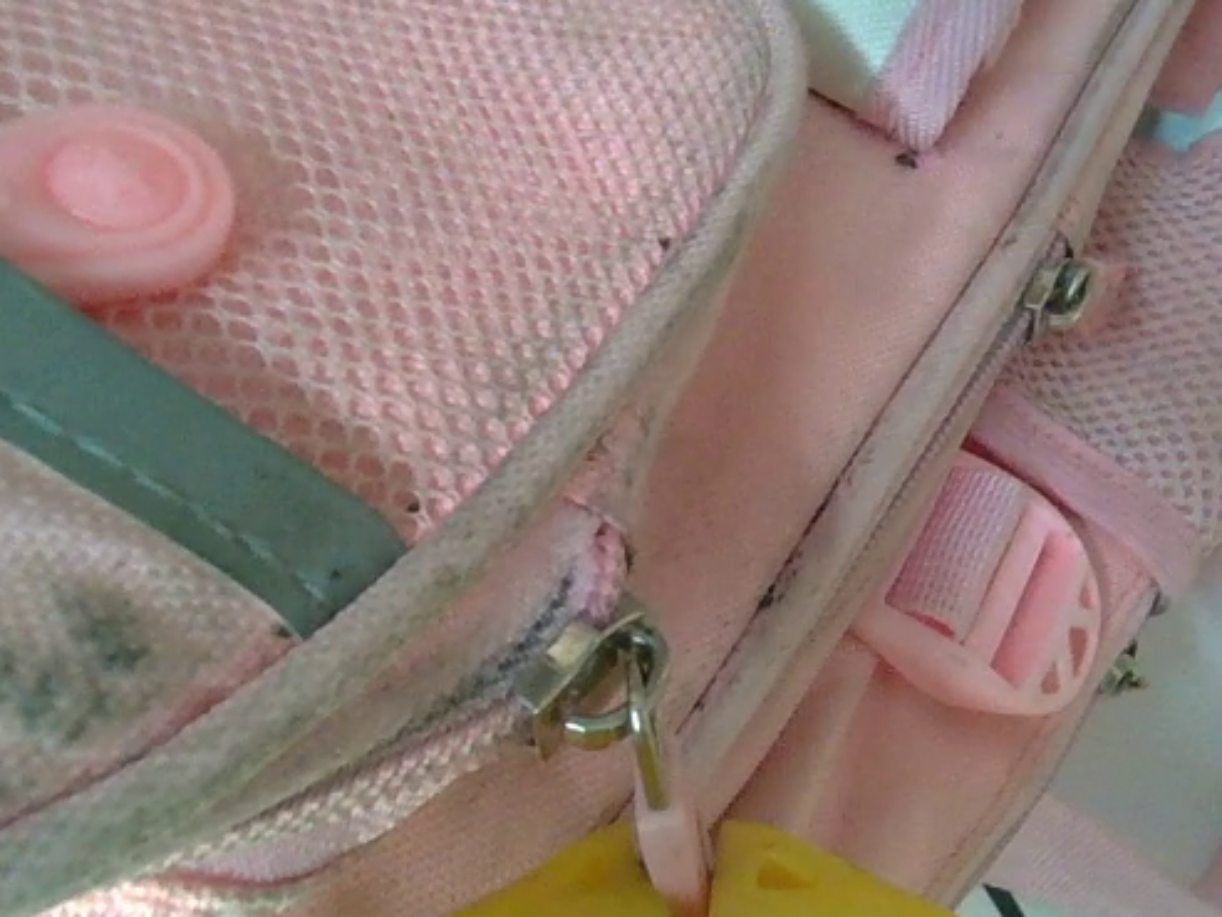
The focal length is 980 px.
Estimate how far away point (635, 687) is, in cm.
8.4
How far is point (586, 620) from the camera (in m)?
0.083
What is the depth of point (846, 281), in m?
0.118
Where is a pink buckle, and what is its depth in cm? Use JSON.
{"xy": [987, 620], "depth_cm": 13.3}
